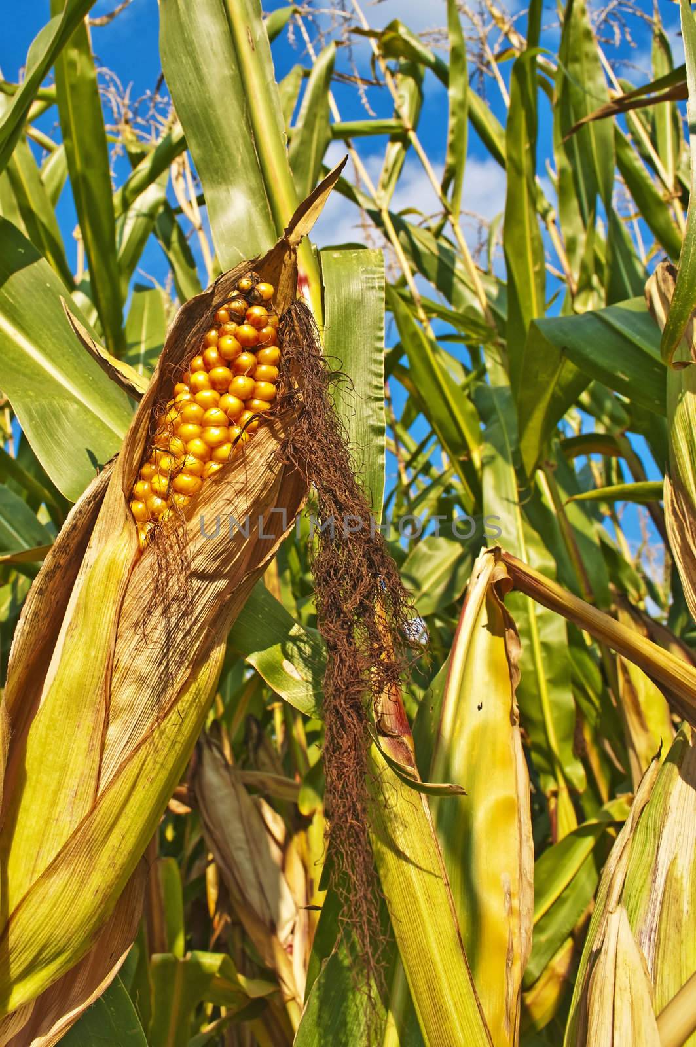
Input: is the brown corn silk near (347, 638) thinner than 0.043 meters across
Return a boolean.
Output: True
Input: From the image, estimate how long the brown corn silk near (347, 638) really is. Roughly is fine. Use a full sentence.
Output: Judging from the image, the brown corn silk near (347, 638) is about 0.24 meters long.
Input: Which one is less deep in the scene, the papery husk near (249, 866) or the brown corn silk near (347, 638)? Use a full sentence.
Output: Comparing the papery husk near (249, 866) and the brown corn silk near (347, 638), the smaller distance from the camera belongs to the brown corn silk.
